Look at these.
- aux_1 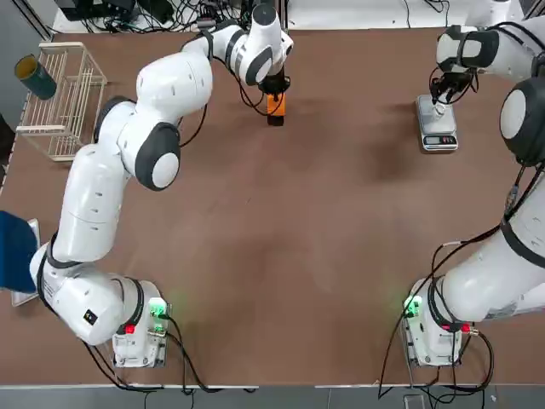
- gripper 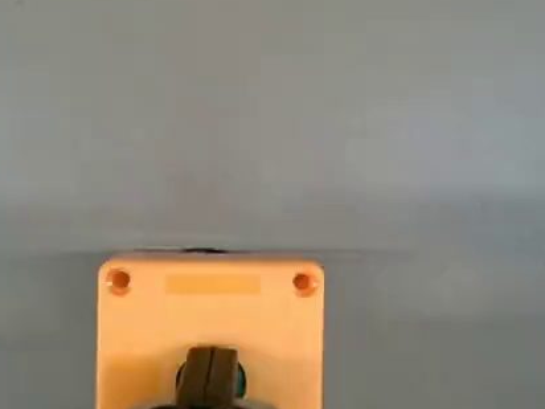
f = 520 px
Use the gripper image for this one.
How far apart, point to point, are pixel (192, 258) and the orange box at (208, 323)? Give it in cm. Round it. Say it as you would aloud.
Two centimetres

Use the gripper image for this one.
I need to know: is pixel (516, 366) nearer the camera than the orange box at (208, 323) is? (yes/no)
No

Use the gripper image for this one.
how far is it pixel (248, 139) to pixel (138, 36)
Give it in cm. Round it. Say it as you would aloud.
Seven centimetres

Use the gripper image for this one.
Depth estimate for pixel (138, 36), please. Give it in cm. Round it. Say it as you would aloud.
Twenty-three centimetres

